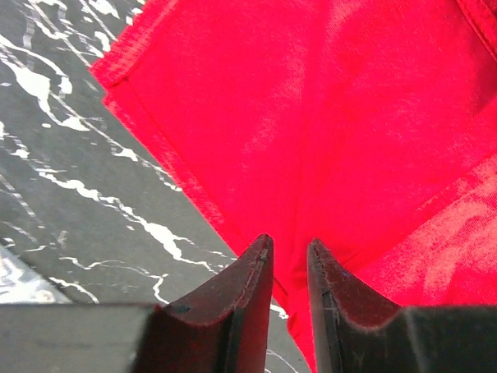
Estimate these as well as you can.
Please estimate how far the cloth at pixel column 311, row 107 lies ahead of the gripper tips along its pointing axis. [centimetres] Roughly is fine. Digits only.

6

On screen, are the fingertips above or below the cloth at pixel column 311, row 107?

below

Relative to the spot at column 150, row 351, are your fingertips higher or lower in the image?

higher

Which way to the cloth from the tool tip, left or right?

right

